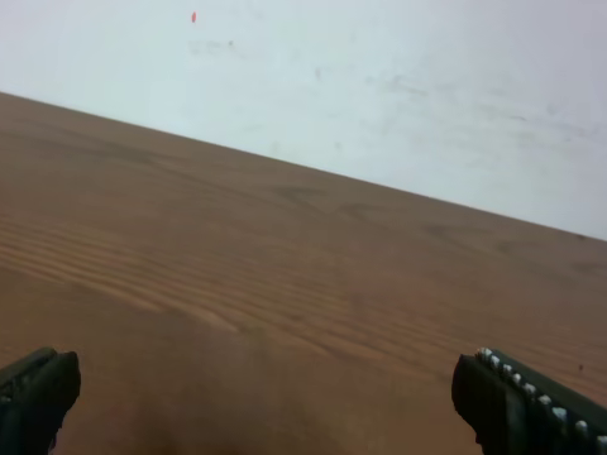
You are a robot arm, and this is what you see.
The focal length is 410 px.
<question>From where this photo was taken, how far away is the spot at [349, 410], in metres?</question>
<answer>I'd estimate 0.285 metres.</answer>
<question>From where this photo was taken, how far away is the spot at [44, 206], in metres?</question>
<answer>I'd estimate 0.386 metres.</answer>
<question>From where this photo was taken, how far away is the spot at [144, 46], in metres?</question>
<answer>I'd estimate 0.546 metres.</answer>
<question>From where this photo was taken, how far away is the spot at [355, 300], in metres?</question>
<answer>I'd estimate 0.385 metres.</answer>
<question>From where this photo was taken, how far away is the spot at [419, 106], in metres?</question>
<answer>I'd estimate 0.567 metres.</answer>
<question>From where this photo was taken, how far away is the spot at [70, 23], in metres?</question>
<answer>I'd estimate 0.536 metres.</answer>
